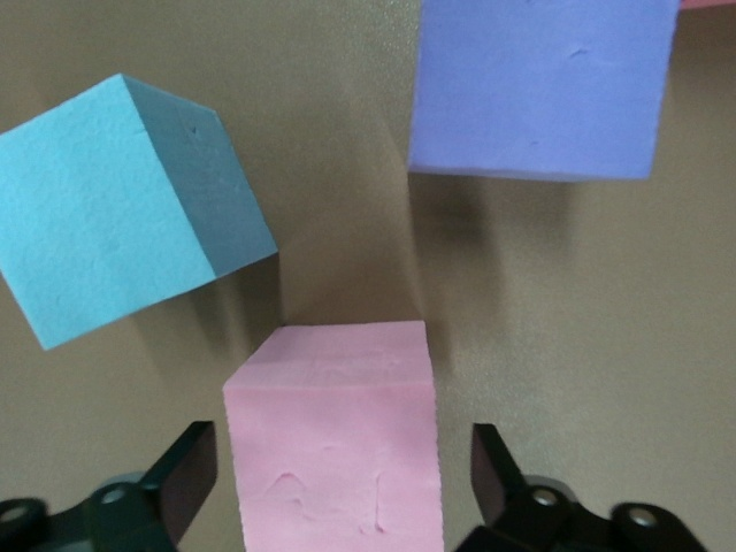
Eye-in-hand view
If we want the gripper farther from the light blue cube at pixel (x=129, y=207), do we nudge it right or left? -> right
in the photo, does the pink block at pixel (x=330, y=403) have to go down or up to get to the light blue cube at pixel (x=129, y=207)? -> up
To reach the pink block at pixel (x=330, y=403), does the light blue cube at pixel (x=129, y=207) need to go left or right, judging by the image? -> right
